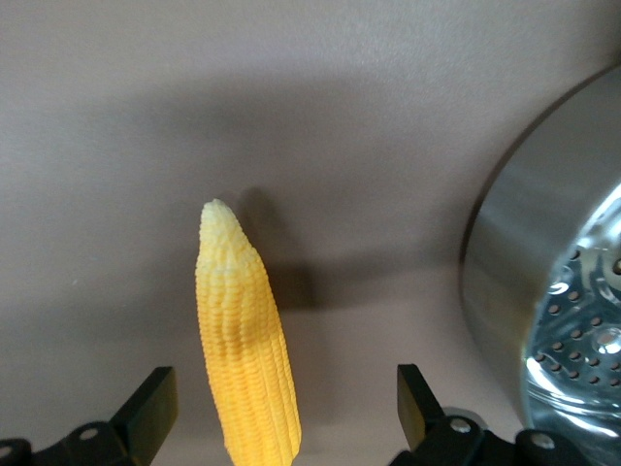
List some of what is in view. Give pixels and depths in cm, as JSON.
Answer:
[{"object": "steamer pot", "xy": [543, 282], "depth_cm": 13.8}, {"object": "corn", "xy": [243, 339], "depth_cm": 19.2}]

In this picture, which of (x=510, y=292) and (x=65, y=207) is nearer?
(x=510, y=292)

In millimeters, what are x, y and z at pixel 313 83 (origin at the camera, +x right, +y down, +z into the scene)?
(0, -75, 185)

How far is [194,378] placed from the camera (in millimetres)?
261

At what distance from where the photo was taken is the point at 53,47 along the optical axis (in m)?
0.184

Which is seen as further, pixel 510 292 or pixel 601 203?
pixel 510 292

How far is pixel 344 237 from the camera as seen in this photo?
0.216 m

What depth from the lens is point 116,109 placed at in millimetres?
194

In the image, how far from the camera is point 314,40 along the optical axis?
0.178 meters

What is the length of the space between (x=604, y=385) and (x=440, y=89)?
0.213m

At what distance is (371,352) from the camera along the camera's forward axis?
246mm

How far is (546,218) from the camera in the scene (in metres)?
0.148

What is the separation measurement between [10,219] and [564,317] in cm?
33.3

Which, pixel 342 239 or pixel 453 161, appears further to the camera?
pixel 342 239

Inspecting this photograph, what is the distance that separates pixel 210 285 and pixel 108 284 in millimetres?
94

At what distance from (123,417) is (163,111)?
145 mm

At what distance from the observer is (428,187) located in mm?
202

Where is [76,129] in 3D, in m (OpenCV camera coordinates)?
(-0.127, -0.056, 0.199)
